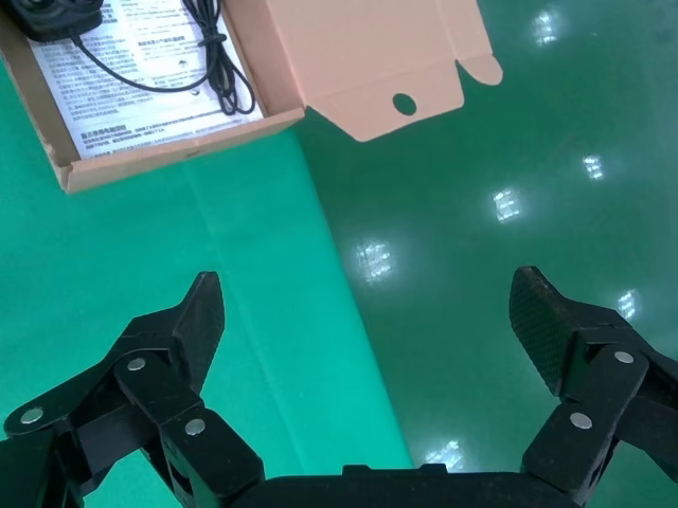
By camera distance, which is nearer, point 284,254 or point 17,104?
point 17,104

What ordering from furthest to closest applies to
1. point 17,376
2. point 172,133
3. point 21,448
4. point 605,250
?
point 605,250 → point 172,133 → point 17,376 → point 21,448

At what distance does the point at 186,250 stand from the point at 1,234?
0.385 feet

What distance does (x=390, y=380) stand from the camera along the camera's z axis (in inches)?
17.39

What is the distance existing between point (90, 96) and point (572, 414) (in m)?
0.354

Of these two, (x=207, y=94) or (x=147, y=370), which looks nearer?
(x=147, y=370)

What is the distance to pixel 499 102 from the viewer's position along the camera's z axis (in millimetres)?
546

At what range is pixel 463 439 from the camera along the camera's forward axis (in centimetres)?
48.4

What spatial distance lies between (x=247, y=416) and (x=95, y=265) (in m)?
0.161

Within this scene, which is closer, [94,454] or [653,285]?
[94,454]

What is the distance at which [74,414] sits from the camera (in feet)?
0.290

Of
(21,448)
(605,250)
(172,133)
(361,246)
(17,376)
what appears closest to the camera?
(21,448)

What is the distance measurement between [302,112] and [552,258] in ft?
1.252

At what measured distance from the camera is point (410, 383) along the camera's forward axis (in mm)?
455

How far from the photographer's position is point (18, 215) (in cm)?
29.8

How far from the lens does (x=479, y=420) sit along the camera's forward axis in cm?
49.8

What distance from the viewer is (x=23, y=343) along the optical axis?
0.291 m

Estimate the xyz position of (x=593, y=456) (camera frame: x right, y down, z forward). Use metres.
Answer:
(0.041, 0.032, 0.073)

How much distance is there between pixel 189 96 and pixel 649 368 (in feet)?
1.142

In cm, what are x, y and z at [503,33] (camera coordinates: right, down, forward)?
(19.2, -25.7, 53.8)

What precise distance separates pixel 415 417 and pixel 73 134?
0.381 m

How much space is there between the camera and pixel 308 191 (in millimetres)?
415

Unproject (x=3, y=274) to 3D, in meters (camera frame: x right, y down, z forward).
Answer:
(-0.213, 0.013, 0.290)
